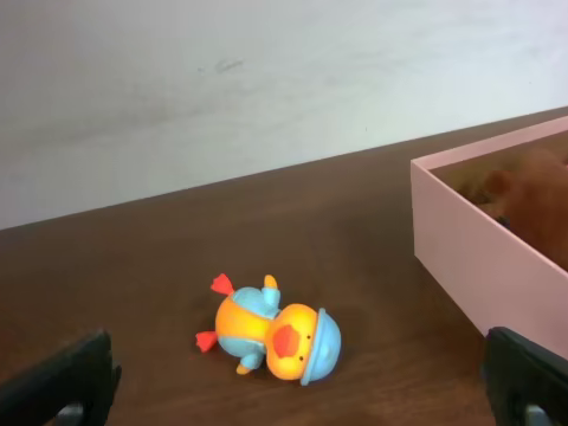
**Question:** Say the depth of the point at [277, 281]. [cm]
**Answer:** 38.5cm.

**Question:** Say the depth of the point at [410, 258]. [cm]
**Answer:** 36.7cm.

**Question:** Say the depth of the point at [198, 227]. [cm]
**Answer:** 51.5cm.

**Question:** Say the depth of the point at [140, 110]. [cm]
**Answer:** 57.5cm.

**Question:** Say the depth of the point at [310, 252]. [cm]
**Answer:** 41.2cm.

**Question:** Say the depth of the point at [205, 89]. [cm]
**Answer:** 56.4cm.

